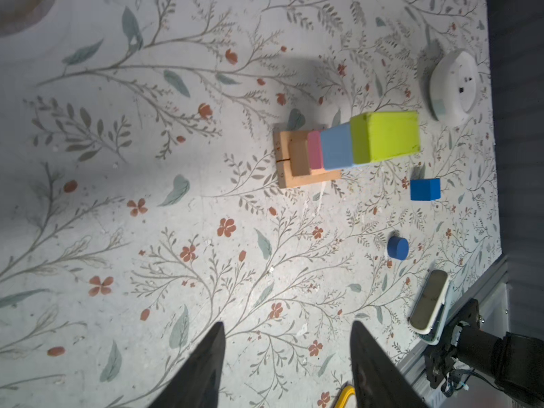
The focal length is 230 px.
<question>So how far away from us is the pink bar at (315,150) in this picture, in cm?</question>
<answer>18.5</answer>
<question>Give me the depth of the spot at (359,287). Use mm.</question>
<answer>292</answer>
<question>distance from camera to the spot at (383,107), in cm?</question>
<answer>30.8</answer>
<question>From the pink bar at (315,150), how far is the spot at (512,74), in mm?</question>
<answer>633</answer>
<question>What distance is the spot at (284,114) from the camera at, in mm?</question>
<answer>233</answer>
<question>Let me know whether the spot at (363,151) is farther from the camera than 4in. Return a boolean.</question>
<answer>true</answer>
